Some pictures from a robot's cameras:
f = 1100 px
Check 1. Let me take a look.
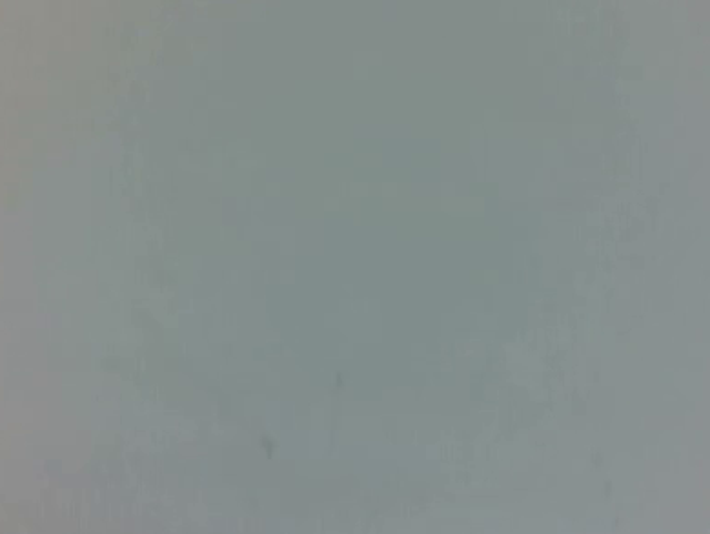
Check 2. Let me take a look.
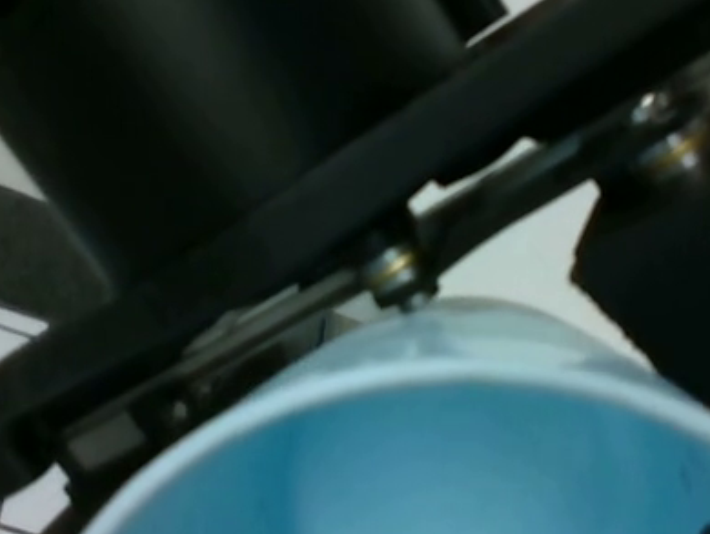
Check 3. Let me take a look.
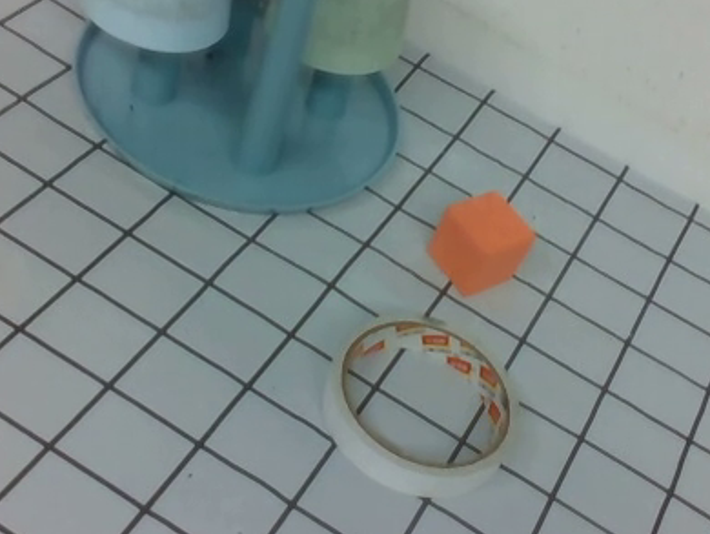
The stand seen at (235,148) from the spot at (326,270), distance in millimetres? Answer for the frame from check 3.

90 millimeters.

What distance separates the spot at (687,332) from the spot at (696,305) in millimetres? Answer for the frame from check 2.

4 millimeters.

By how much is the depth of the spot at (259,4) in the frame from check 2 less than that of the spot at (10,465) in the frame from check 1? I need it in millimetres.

542 millimeters.

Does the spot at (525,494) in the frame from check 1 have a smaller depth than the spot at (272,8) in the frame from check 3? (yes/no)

No.

